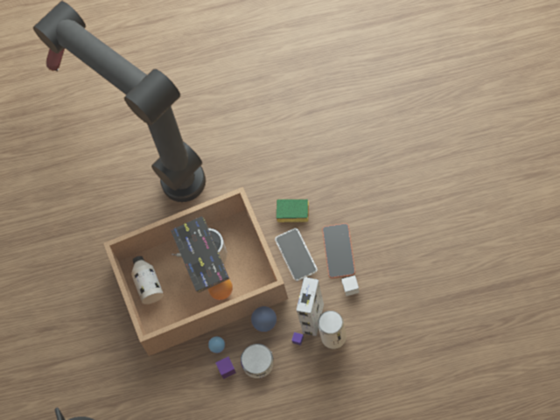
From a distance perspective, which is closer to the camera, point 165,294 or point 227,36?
point 165,294

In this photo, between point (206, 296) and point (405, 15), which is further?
point (405, 15)

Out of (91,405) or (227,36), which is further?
(227,36)

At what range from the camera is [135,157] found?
4.051 metres

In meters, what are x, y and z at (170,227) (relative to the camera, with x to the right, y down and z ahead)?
(-0.295, 0.046, 3.863)

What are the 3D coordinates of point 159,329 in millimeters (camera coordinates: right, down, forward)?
(-310, 308, 3712)

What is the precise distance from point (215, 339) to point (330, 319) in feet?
1.042

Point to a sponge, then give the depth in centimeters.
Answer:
[292, 210], 390.3 centimeters

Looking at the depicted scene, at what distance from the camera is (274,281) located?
3857mm

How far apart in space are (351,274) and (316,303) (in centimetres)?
19.3

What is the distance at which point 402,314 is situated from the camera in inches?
149.04

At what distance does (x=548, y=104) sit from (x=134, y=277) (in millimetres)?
1235

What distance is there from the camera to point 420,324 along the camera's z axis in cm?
377.0

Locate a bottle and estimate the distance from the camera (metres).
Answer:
[146,281], 3.829 metres

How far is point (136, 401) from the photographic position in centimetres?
376.7

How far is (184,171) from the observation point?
12.670ft

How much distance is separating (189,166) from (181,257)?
25.1cm

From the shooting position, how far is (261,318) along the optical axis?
375.3cm

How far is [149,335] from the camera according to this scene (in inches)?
145.98
